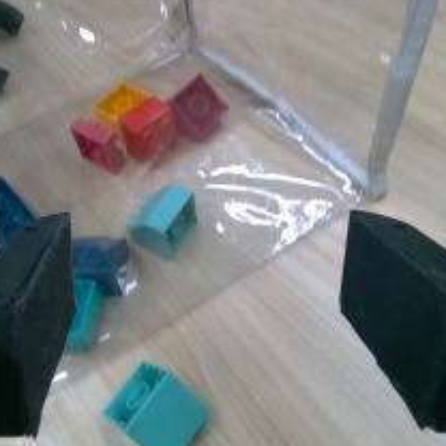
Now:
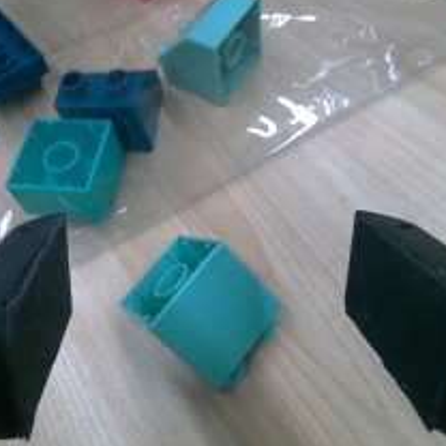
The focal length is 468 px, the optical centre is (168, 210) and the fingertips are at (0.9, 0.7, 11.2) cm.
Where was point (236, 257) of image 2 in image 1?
[179, 380]
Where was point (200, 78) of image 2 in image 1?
[155, 243]
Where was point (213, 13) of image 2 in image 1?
[164, 204]
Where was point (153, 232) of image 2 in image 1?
[125, 357]
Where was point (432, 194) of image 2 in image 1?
[309, 326]
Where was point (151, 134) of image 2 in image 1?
[122, 284]
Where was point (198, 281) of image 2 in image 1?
[155, 398]
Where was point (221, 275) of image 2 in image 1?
[170, 393]
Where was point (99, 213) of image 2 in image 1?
[87, 345]
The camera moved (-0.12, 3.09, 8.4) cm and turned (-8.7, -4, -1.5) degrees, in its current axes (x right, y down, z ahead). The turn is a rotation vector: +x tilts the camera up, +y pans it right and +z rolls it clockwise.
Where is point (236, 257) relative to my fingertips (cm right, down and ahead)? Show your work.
Match in image 1: (179, 380)
Lens distortion: small
With the camera's turn undone = (179, 380) rotated by (8.7, 4, 1.5) degrees = (207, 304)
Shift in y = 304 - 257 = 47 px
Pixels from centre = 304 - 210 = 94 px
Depth = (focal length · move down - pixels from centre · move ahead) / shift = (468 · 3.09 - 94 · 8.4) / 47 = (1446.12 - 789.6) / 47 = 656.52 / 47 = 14.0 cm
Right of the camera = (x - centre x) · depth / focal length = (236 - 168) · 14.0 / 468 = 2.0 cm
Down from the camera = (y - centre y) · depth / focal length = (257 - 210) · 14.0 / 468 = 1.4 cm
Offset = (right, down, depth) - fingertips = (2.0, 1.4, 14.0) - (0.9, 0.7, 11.2) = (1.1, 0.7, 2.8) cm
Would the fingertips close on that exact spot? no
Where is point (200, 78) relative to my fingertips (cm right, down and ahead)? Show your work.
Match in image 1: (155, 243)
Lens distortion: small
With the camera's turn undone = (155, 243) rotated by (8.7, 4, 1.5) degrees = (188, 172)
Shift in y = 172 - 78 = 94 px
Pixels from centre = 172 - 210 = -38 px
Depth = (focal length · move down - pixels from centre · move ahead) / shift = (468 · 3.09 - (-38) · 8.4) / 94 = (1446.12 - (-319.2)) / 94 = 1765.32 / 94 = 18.8 cm
Right of the camera = (x - centre x) · depth / focal length = (200 - 168) · 18.8 / 468 = 1.3 cm
Down from the camera = (y - centre y) · depth / focal length = (78 - 210) · 18.8 / 468 = -5.3 cm
Offset = (right, down, depth) - fingertips = (1.3, -5.3, 18.8) - (0.9, 0.7, 11.2) = (0.4, -6.0, 7.6) cm
Would the fingertips close on that exact spot? no
